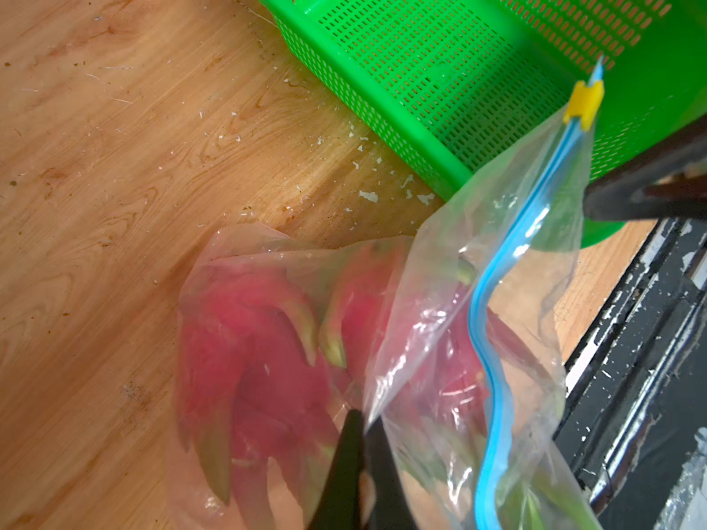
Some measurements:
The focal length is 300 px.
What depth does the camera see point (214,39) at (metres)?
Measured from the camera, point (214,39) is 0.318 metres away.
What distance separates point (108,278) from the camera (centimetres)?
Point (108,278) is at a depth of 27.1 centimetres.
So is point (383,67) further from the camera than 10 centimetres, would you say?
yes
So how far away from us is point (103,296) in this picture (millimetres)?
Point (103,296) is at a depth of 269 millimetres.
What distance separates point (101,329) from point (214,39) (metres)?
Point (101,329) and point (214,39) sit about 0.294 metres from each other.
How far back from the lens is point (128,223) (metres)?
In this image, the depth of point (128,223) is roughly 0.281 metres.
